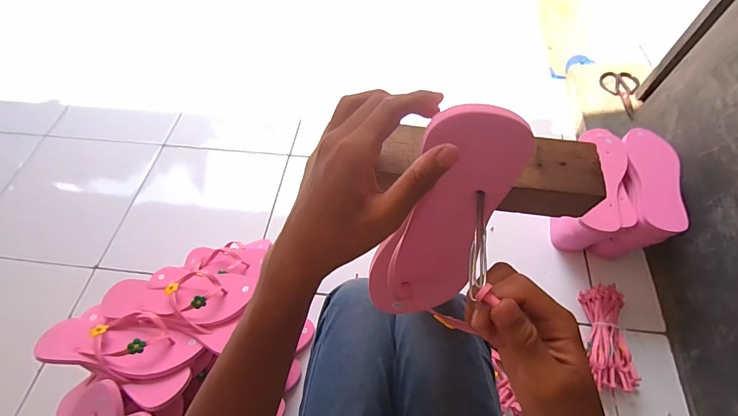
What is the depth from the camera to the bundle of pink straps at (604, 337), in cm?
73.3
